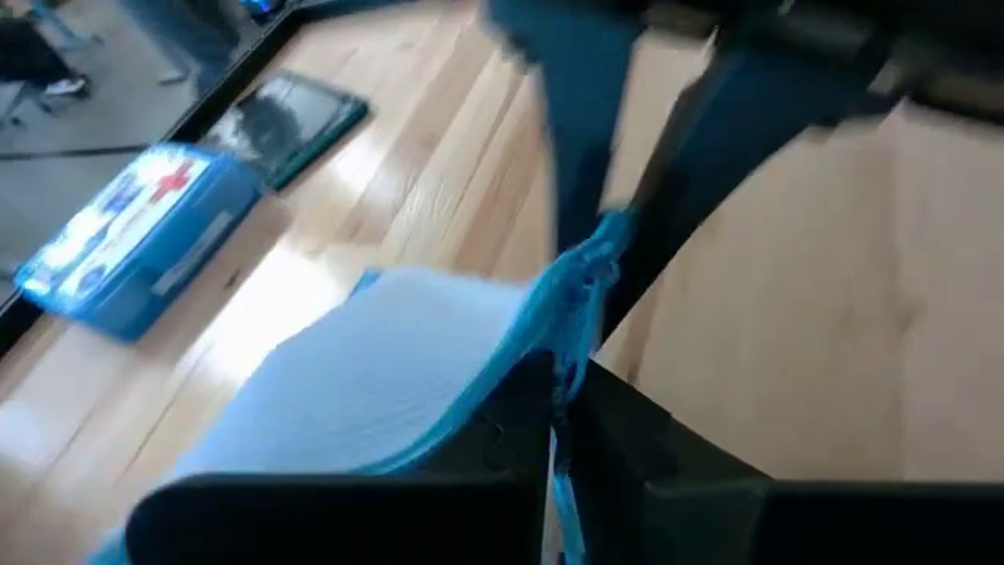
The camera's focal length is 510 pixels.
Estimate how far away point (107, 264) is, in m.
0.34
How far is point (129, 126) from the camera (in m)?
3.15
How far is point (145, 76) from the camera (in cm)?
358.9
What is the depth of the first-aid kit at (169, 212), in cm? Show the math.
Actual size ≈ 15.2 cm
Edges: (66, 316), (228, 154)
Size in the image = √((228 − 66)² + (316 − 154)²) = 229 px
Distance from the camera = focal length × actual size / size in the image = 510 × 15.2 / 229 = 33.9 cm
